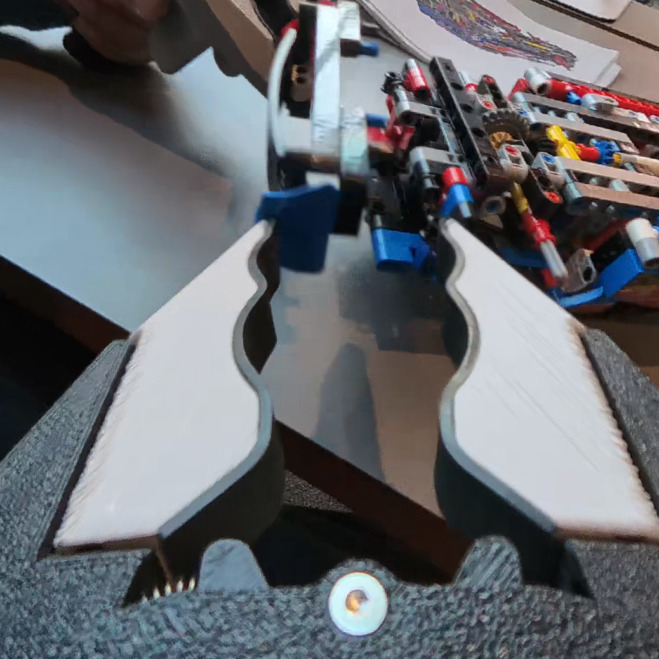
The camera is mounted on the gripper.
Q1. Less than 30 cm from the camera: is that where the surface at (447, 128) is? Write 1 for yes and 0 for no.
A1. 1

Q2. Less than 40 cm from the camera: is that where the surface at (428, 525) is? Write 1 for yes and 0 for no.
A2. 1

Q3. Less than 50 cm from the camera: is that where the surface at (148, 171) is? Write 1 for yes and 0 for no.
A3. 1

Q4. Less than 3 cm from the camera: is that where the surface at (519, 503) is? Write 1 for yes and 0 for no.
A4. 0

Q5. Less than 67 cm from the camera: is that where the surface at (627, 72) is? Write 1 for yes and 0 for no.
A5. 1

Q6. Less than 3.4 cm from the camera: is that where the surface at (458, 482) is? Write 1 for yes and 0 for no.
A6. 0

